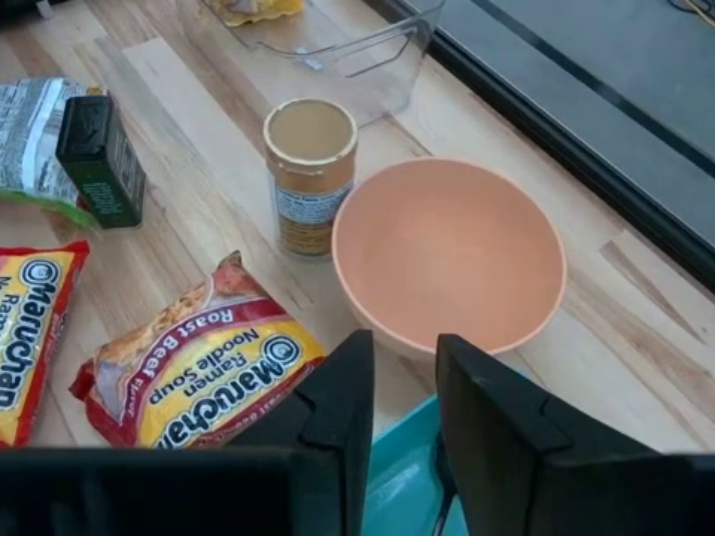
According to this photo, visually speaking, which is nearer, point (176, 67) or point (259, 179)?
point (259, 179)

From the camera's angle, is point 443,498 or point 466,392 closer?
point 466,392

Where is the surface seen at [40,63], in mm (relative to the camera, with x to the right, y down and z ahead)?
(-309, -200, 472)

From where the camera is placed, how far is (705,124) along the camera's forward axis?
186.1cm

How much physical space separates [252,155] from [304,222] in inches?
5.38

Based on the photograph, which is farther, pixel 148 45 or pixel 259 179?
pixel 148 45

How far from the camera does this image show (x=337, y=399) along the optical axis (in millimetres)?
72

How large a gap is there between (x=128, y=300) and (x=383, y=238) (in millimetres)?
190

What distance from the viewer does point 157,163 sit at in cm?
41.9

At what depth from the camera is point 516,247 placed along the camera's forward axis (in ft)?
1.115

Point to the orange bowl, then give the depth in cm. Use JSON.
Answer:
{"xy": [449, 250], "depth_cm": 37.0}

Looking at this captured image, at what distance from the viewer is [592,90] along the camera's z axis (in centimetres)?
191.9

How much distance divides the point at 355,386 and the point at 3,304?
307 mm

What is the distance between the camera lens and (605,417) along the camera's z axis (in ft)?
1.090

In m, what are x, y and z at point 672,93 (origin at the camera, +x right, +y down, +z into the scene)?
(1.286, -0.714, 1.948)

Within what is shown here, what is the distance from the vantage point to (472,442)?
7.9 centimetres

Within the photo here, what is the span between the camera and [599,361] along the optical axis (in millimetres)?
354

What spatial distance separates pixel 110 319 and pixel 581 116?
6.275ft
